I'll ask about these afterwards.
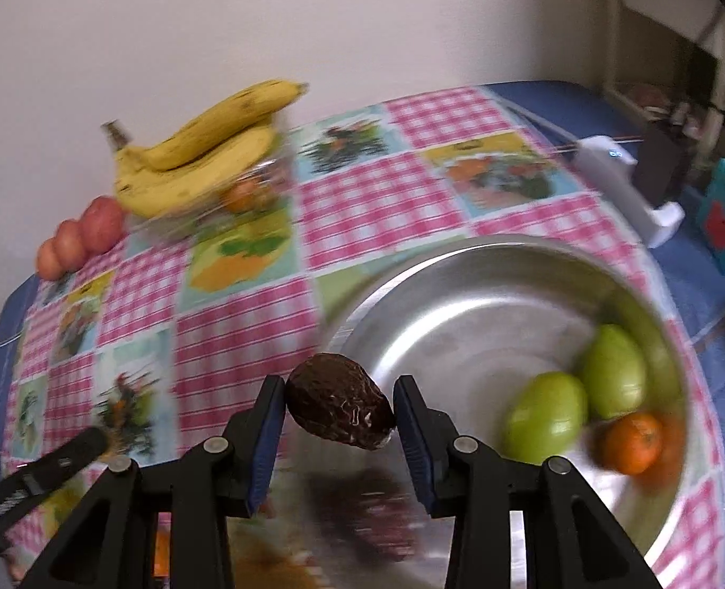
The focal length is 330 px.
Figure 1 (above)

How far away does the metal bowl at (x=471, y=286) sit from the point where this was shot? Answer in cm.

~19.7 centimetres

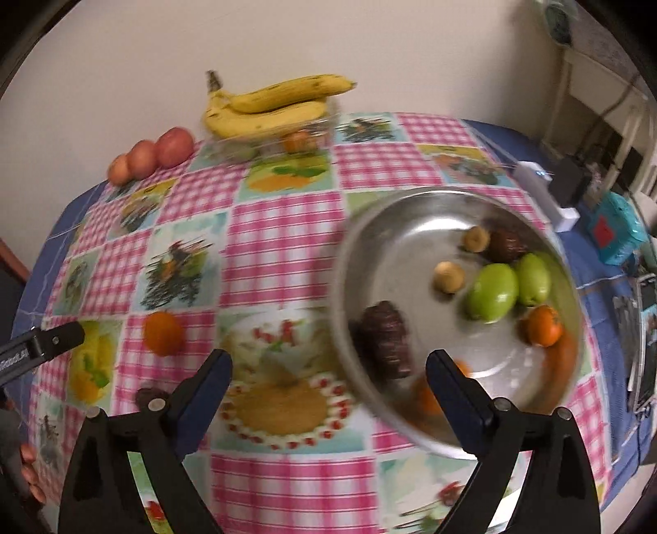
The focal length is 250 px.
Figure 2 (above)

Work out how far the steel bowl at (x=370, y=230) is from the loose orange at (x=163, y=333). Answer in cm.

~19.2 centimetres

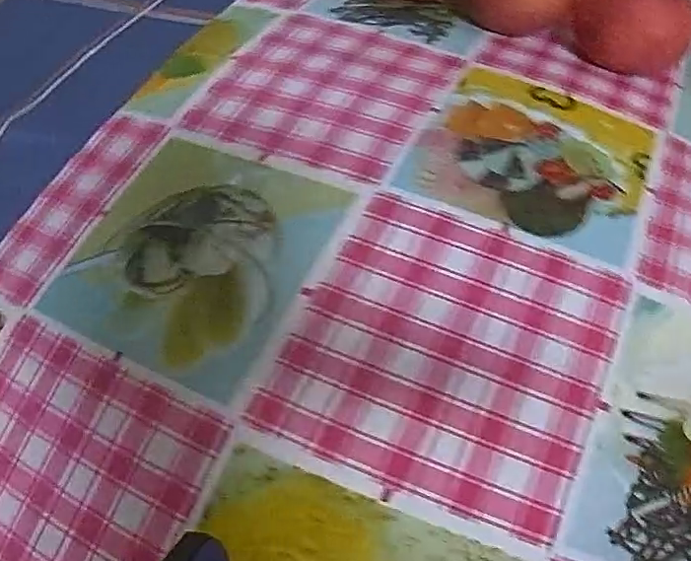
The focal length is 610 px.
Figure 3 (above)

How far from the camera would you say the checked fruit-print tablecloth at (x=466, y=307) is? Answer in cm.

~24.6 centimetres

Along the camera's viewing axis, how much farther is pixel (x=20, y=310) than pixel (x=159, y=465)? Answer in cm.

~4.4 centimetres

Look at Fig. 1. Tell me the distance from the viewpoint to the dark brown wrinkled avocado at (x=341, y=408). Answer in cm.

~10.7 centimetres

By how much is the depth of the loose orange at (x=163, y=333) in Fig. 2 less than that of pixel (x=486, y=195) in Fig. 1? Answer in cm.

7.0 centimetres

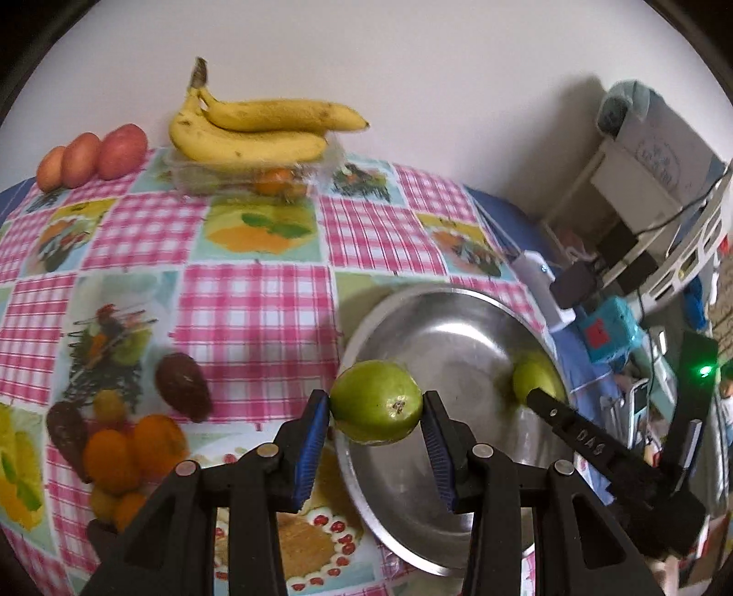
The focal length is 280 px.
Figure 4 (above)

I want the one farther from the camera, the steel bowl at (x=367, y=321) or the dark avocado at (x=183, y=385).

the steel bowl

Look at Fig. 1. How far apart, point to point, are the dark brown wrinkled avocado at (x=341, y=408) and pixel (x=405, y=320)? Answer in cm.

~9.6 centimetres

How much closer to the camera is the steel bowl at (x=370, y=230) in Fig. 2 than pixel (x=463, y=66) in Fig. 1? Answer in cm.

13.5 centimetres

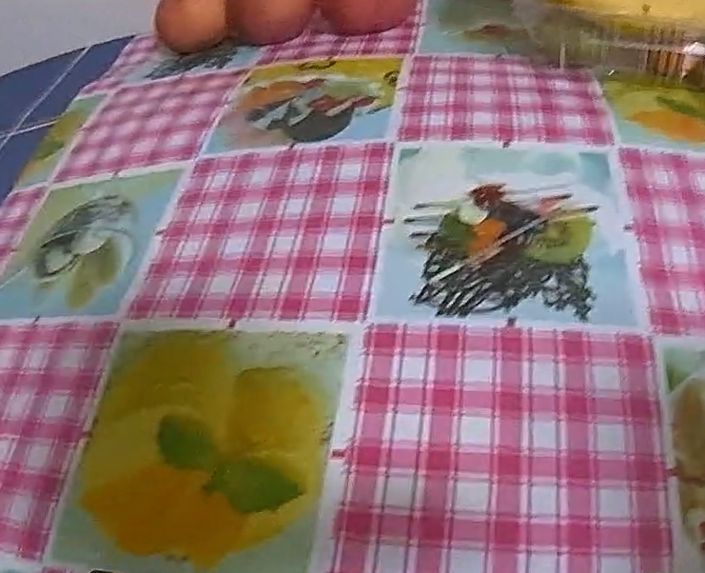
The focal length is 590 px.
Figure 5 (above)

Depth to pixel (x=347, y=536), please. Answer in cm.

~19.2 centimetres

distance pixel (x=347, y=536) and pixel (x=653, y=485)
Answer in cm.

~11.5 centimetres

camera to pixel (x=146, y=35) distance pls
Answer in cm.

~55.3 centimetres

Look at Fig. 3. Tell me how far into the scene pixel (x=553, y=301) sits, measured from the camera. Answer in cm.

~24.4 centimetres

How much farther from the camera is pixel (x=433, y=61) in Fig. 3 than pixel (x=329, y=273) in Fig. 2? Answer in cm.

12.3 centimetres

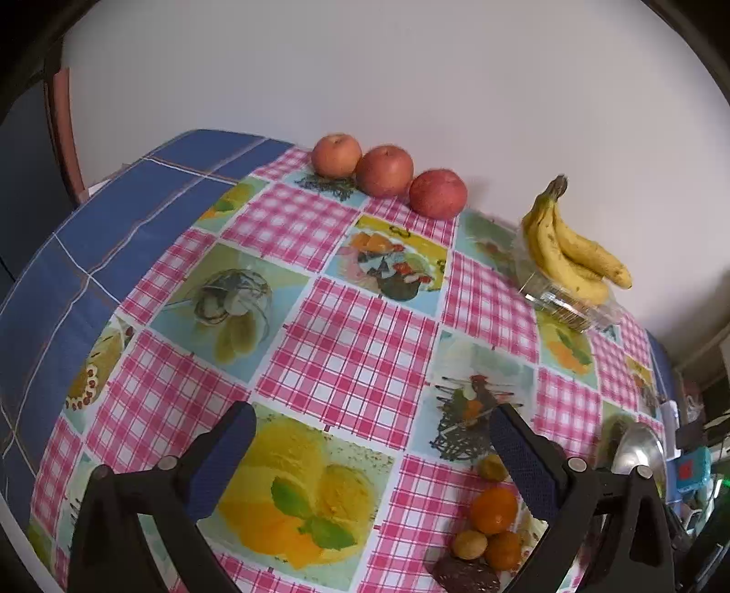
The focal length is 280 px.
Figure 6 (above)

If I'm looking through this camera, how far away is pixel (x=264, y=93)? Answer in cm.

~34.6 centimetres

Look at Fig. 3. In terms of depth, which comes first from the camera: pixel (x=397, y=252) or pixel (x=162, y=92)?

pixel (x=397, y=252)

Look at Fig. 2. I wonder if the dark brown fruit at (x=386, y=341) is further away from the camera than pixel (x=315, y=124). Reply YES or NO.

NO

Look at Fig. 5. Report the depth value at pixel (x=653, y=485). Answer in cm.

~18.5 centimetres

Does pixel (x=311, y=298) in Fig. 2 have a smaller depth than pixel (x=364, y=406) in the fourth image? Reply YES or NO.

NO

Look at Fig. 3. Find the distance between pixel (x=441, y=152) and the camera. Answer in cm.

~29.3 centimetres

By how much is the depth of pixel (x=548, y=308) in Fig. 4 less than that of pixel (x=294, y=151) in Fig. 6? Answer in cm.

7.7 centimetres

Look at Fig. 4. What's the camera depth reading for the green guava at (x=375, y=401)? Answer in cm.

~10.2 centimetres

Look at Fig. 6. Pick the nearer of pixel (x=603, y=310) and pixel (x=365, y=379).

pixel (x=365, y=379)

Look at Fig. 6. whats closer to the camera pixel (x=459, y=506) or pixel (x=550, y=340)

pixel (x=459, y=506)

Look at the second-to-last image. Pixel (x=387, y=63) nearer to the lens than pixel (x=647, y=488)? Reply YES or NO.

NO

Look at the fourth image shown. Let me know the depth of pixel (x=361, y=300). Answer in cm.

~23.2 centimetres

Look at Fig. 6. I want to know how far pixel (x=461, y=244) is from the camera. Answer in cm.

~35.3 centimetres

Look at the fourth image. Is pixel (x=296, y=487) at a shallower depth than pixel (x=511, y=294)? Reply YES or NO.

YES

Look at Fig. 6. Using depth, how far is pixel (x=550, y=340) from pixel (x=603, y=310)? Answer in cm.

~9.9 centimetres

